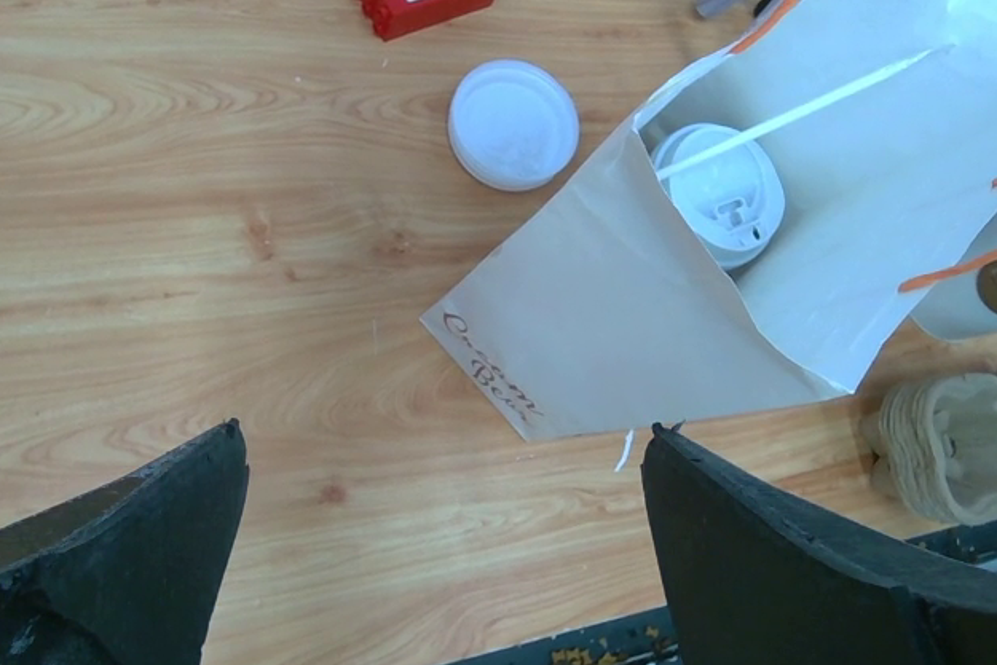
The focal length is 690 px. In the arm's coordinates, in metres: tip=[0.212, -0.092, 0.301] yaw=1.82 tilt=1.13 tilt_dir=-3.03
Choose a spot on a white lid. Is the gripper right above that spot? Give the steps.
White lid: at (511, 112)
Spot straight below the gripper: (312, 485)
Error right in the image: about 0.121 m
Error up in the image: about 0.260 m
Image right, in the arm's axes = (cos(yaw), sin(yaw)) = (cos(1.82), sin(1.82)) = (-0.247, 0.969)
Image up, in the arm's axes = (-sin(yaw), cos(yaw)) = (-0.969, -0.247)
Move = error right * image right + error up * image up = 0.121 * (-0.247, 0.969) + 0.260 * (-0.969, -0.247) = (-0.282, 0.053) m
New position = tip + move = (0.212, -0.092) + (-0.282, 0.053) = (-0.070, -0.039) m
Length of the move = sqrt((-0.282)^2 + 0.053^2) = 0.287 m
Lined up (within 0.02 m)? 0.287 >= 0.02, so no
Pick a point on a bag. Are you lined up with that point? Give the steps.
Bag: at (902, 83)
Spot straight below the gripper: (312, 485)
Error right in the image: about 0.255 m
Error up in the image: about 0.193 m
Image right, in the arm's axes = (cos(yaw), sin(yaw)) = (cos(1.82), sin(1.82)) = (-0.247, 0.969)
Image up, in the arm's axes = (-sin(yaw), cos(yaw)) = (-0.969, -0.247)
Move = error right * image right + error up * image up = 0.255 * (-0.247, 0.969) + 0.193 * (-0.969, -0.247) = (-0.250, 0.199) m
New position = tip + move = (0.212, -0.092) + (-0.250, 0.199) = (-0.038, 0.107) m
Length of the move = sqrt((-0.250)^2 + 0.199^2) = 0.320 m
Lined up (within 0.02 m)? 0.320 >= 0.02, so no
